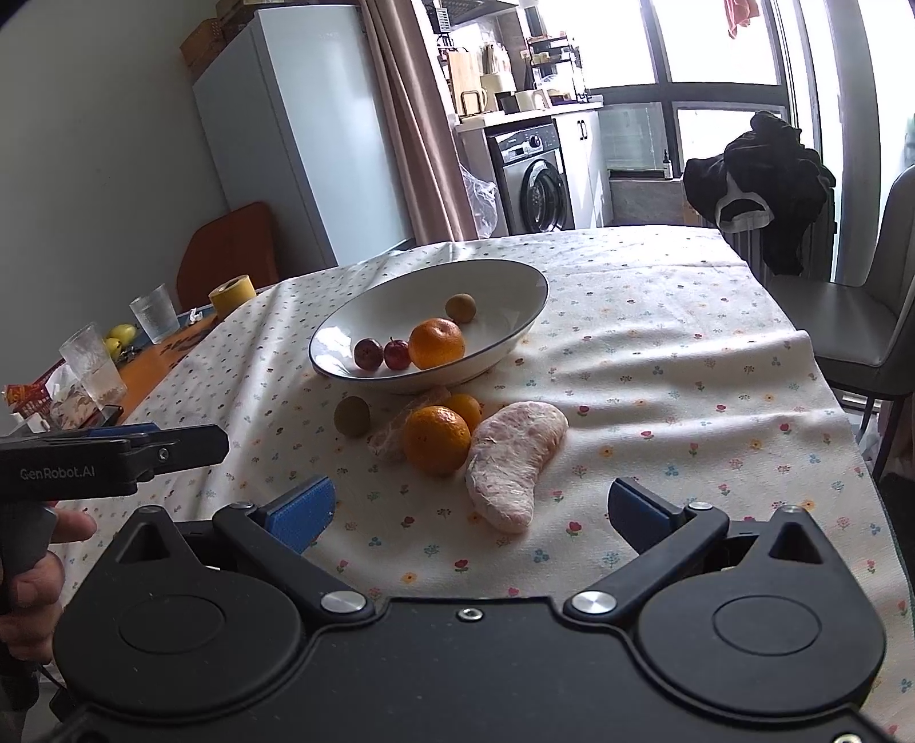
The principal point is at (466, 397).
quick one: x, y, z of the yellow tape roll from the camera in millimeters? axes x forward, y right, z up.

[627, -406, 133]

x, y, z in millimeters of the peeled segment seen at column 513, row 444 relative to the camera (x forward, y right, z up)?

[235, 25, -38]

